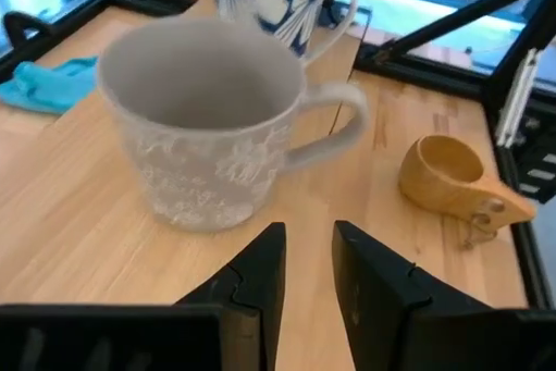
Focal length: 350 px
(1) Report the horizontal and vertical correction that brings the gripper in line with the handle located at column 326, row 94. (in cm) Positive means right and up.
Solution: (1.8, 3.2)
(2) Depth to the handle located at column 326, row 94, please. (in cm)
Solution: 20.7
